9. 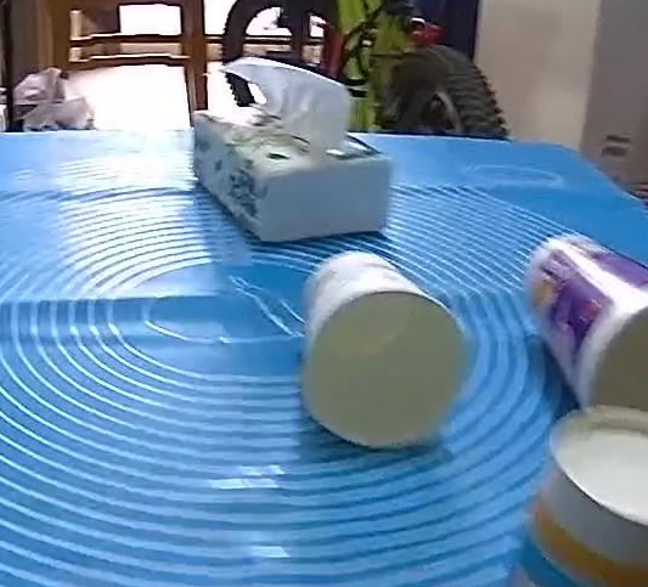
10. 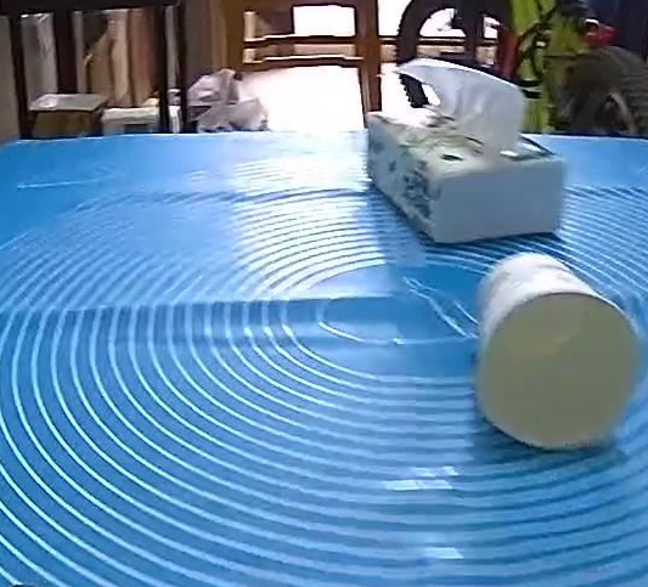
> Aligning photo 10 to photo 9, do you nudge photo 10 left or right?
left
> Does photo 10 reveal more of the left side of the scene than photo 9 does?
yes
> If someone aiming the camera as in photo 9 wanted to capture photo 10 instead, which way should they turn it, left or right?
left
